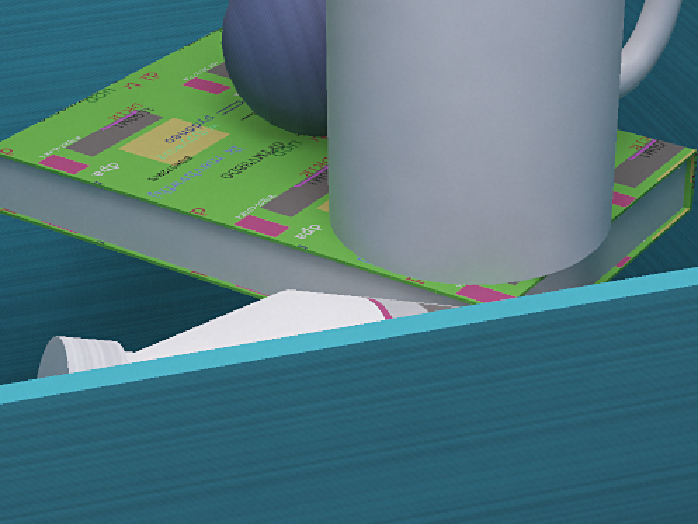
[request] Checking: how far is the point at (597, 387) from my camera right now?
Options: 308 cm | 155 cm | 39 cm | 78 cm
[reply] 39 cm
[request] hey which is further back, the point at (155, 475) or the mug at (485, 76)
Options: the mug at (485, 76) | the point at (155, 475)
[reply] the mug at (485, 76)
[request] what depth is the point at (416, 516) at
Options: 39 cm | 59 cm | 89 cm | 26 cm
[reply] 39 cm
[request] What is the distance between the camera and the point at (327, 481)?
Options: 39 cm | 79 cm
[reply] 39 cm
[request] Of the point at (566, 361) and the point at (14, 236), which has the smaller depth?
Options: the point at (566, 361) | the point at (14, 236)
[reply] the point at (566, 361)
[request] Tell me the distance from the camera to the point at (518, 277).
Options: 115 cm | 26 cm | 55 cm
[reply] 55 cm
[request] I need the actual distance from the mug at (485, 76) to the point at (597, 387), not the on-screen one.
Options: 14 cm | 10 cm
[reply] 14 cm
